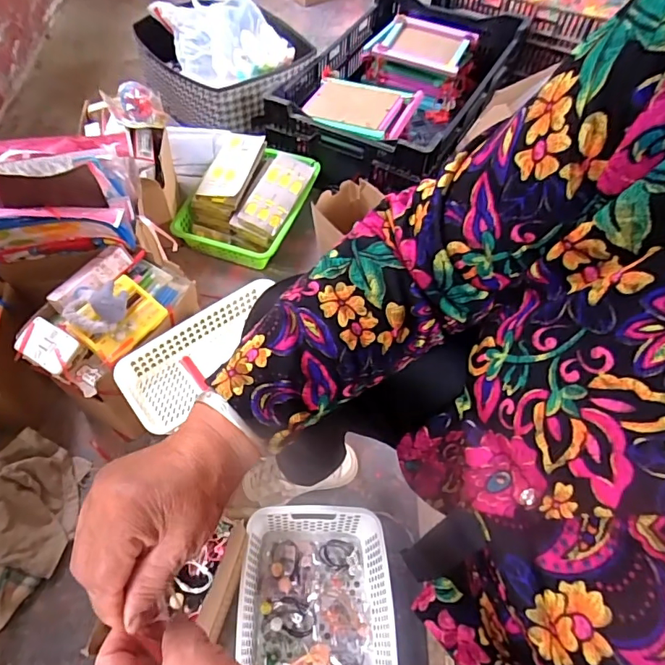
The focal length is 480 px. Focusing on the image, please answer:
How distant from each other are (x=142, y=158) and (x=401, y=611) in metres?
0.914

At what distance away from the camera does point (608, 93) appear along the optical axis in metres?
0.217

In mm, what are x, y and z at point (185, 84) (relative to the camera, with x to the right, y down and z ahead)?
(-359, -593, 1158)

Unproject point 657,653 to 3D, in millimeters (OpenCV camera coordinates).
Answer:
(132, 132, 203)

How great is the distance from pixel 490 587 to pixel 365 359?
18.5 centimetres

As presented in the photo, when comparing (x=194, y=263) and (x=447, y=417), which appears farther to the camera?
(x=194, y=263)

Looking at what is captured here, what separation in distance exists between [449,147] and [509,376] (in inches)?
36.95

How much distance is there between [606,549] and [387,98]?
1081 millimetres

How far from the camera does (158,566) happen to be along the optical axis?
251 mm

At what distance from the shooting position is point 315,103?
3.646 feet

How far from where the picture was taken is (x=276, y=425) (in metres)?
0.298

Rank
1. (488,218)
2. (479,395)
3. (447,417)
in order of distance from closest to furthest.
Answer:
(488,218) → (479,395) → (447,417)

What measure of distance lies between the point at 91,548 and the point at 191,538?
5.3cm

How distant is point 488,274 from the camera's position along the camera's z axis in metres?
0.312

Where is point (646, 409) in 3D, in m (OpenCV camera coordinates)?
(0.133, 0.034, 0.218)

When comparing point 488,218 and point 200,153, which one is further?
point 200,153

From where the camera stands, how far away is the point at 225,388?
0.300m

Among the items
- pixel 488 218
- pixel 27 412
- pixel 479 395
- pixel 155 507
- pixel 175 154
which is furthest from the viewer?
pixel 175 154

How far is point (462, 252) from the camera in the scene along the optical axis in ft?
1.018

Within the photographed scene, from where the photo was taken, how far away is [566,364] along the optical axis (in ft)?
0.836

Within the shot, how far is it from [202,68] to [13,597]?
126.4 centimetres

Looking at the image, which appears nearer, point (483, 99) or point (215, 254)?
point (215, 254)

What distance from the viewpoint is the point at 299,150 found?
3.774 ft
